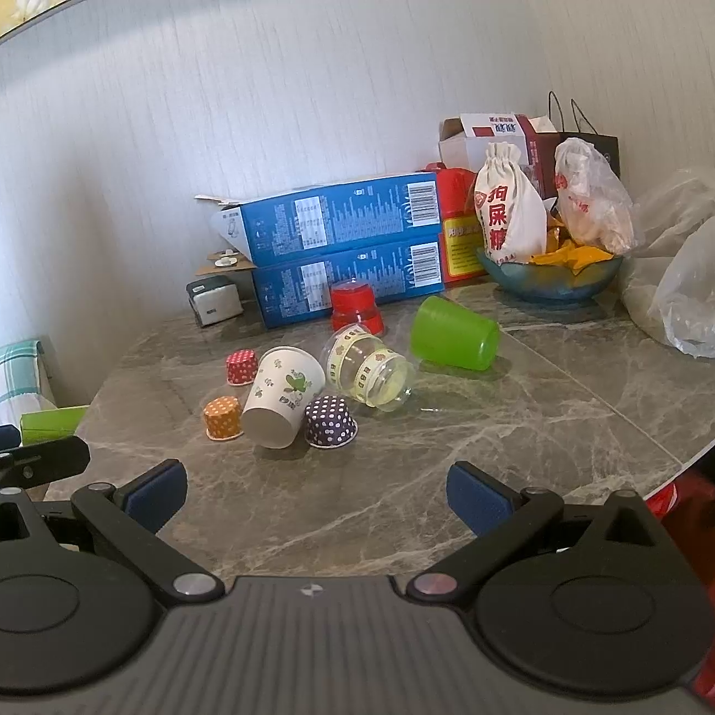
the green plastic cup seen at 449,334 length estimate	96 millimeters
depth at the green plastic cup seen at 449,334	417 millimeters
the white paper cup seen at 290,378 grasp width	54 millimeters
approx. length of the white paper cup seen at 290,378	101 millimeters
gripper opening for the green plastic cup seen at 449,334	65 millimeters
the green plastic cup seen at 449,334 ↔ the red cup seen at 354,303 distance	164 millimeters
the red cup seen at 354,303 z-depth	545 millimeters
